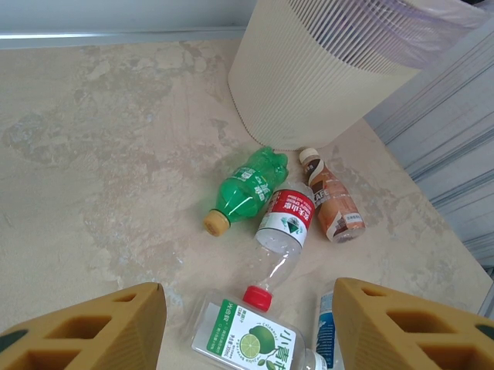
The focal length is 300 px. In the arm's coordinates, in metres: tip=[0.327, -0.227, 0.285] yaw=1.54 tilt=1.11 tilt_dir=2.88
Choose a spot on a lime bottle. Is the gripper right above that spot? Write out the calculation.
Lime bottle: at (247, 339)
Where the gripper would land: (133, 356)
Error right in the image ≈ 0.106 m
Error up in the image ≈ 0.017 m
Image right, in the arm's axes = (cos(yaw), sin(yaw)) = (cos(1.54), sin(1.54)) = (0.031, 1.000)
Image up, in the arm's axes = (-sin(yaw), cos(yaw)) = (-1.000, 0.031)
Move = error right · image right + error up · image up = 0.106 · (0.031, 1.000) + 0.017 · (-1.000, 0.031) = (-0.014, 0.107) m
Target = tip + move = (0.327, -0.227) + (-0.014, 0.107) = (0.313, -0.120) m
Length of the move = √((-0.014)² + 0.107²) = 0.108 m
Lined up (within 0.02 m)? 0.108 ≥ 0.02, so no
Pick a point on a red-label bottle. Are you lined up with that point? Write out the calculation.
Red-label bottle: at (285, 223)
Where the gripper would land: (133, 356)
Error right in the image ≈ 0.145 m
Error up in the image ≈ 0.147 m
Image right, in the arm's axes = (cos(yaw), sin(yaw)) = (cos(1.54), sin(1.54)) = (0.031, 1.000)
Image up, in the arm's axes = (-sin(yaw), cos(yaw)) = (-1.000, 0.031)
Move = error right · image right + error up · image up = 0.145 · (0.031, 1.000) + 0.147 · (-1.000, 0.031) = (-0.143, 0.150) m
Target = tip + move = (0.327, -0.227) + (-0.143, 0.150) = (0.184, -0.077) m
Length of the move = √((-0.143)² + 0.150²) = 0.207 m
Lined up (within 0.02 m)? 0.207 ≥ 0.02, so no
